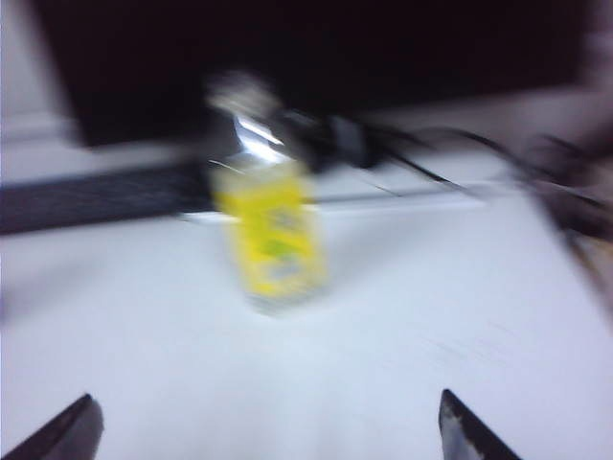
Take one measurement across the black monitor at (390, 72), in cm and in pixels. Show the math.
Physical size: about 52.2 cm
Edges: (58, 72), (577, 72)
Apparent size = 577 - 58 = 519 px
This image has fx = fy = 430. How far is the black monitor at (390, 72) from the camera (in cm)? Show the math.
Distance = focal length * physical size / apparent size = 430 * 52.2 / 519 = 43.2 cm
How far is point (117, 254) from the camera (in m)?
0.458
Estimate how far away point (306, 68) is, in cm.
43.2
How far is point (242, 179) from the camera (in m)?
0.281
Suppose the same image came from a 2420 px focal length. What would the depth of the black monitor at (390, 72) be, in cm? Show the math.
Distance = focal length * physical size / apparent size = 2420 * 52.2 / 519 = 243.4 cm
